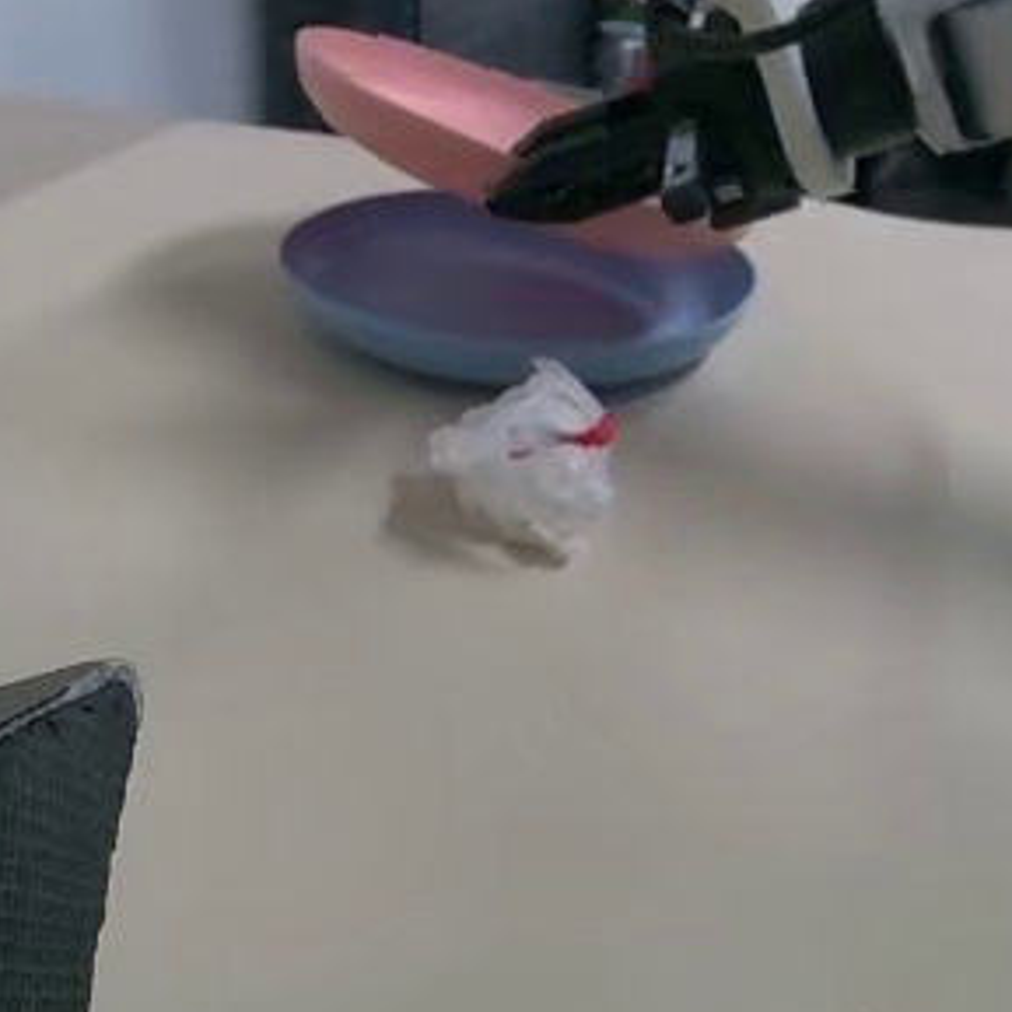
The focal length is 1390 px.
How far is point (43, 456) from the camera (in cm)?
43.7
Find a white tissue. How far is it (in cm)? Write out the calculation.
Pixel: (527, 456)
Edge pixels: (473, 520), (603, 414)
Apparent size = √((603 − 473)² + (520 − 414)²) = 168 px
Physical size ≈ 4.9 cm
Distance from the camera = focal length × physical size ÷ apparent size = 1390 × 4.9 ÷ 168 = 40.5 cm
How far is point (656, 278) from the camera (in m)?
0.551
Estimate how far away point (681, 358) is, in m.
0.490
